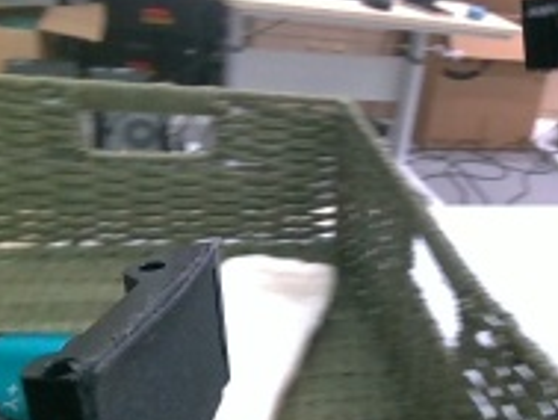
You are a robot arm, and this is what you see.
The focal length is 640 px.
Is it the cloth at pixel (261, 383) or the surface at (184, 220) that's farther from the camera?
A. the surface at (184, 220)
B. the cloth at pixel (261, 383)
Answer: A
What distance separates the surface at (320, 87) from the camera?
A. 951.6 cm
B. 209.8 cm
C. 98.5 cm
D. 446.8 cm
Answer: B
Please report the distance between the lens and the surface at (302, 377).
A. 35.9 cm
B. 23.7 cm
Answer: A
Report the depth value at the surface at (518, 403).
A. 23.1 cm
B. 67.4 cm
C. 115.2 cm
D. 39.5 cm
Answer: A
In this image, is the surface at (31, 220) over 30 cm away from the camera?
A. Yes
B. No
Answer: A
